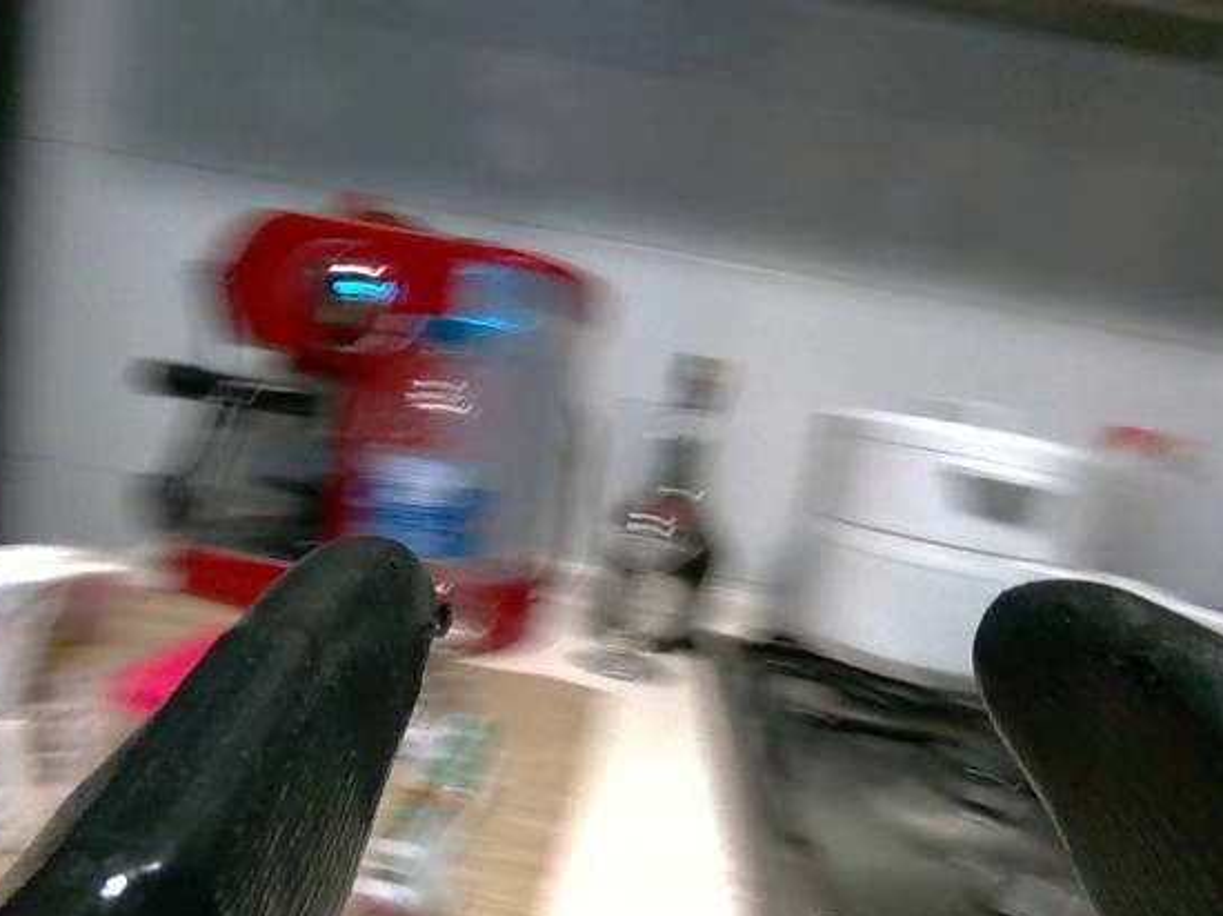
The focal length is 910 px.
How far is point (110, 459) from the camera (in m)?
0.835
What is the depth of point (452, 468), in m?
0.423
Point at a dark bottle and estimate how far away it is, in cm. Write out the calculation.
Location: (659, 545)
Opposite edges: (641, 642), (698, 357)
Size in the image = sqrt((698 - 641)^2 + (642 - 357)^2) = 291 px
Actual size: about 22.9 cm
Depth = focal length * actual size / size in the image = 910 * 22.9 / 291 = 71.6 cm
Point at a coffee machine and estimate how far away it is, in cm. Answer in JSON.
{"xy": [412, 421], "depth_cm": 42.7}
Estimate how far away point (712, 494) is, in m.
0.804
